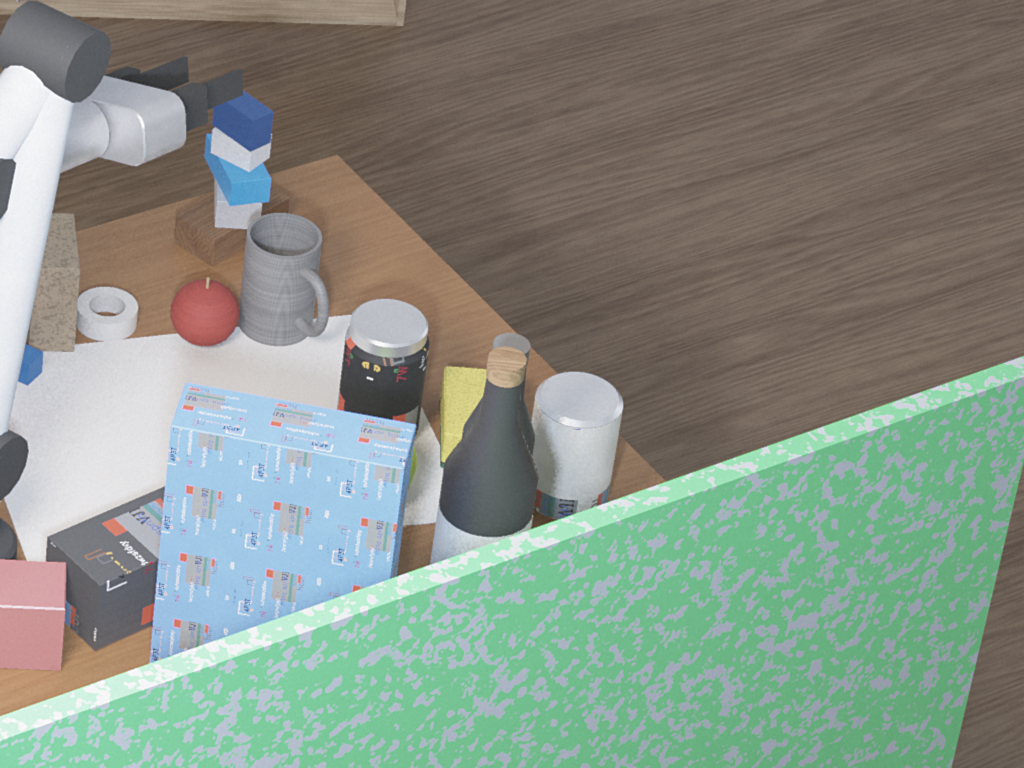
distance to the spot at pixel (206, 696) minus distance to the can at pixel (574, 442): -0.71 meters
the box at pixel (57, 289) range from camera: 3.97 meters
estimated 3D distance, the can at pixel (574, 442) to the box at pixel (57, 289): 0.48 meters
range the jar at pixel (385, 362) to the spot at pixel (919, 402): 0.61 meters
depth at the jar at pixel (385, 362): 3.89 meters
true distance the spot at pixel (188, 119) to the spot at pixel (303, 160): 1.62 meters
